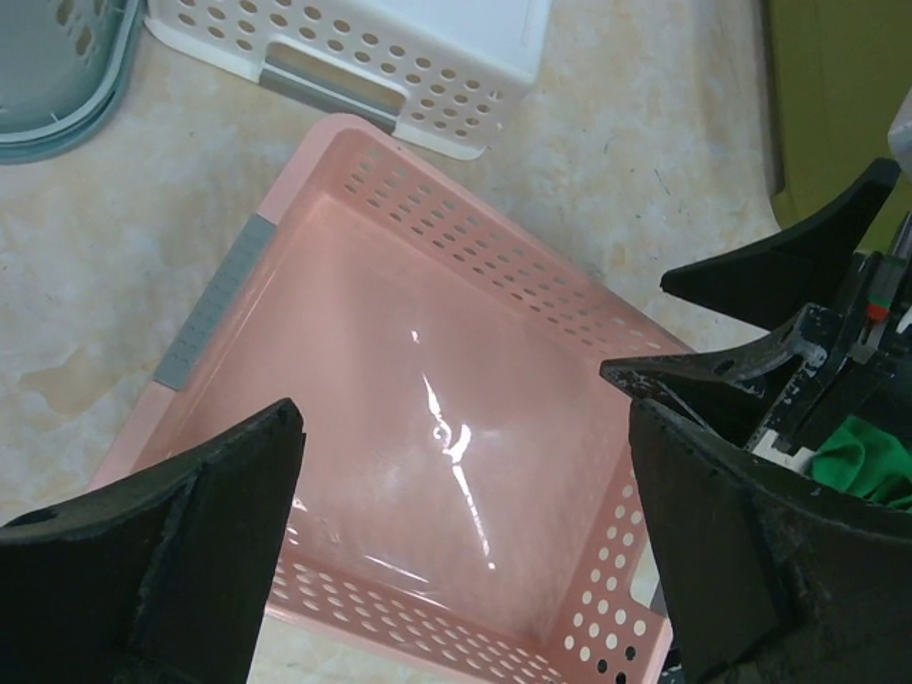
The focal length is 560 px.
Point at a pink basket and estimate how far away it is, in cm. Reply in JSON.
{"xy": [466, 533], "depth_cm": 35.0}
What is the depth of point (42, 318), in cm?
27.0
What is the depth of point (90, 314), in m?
0.278
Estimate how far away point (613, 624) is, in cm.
33.0
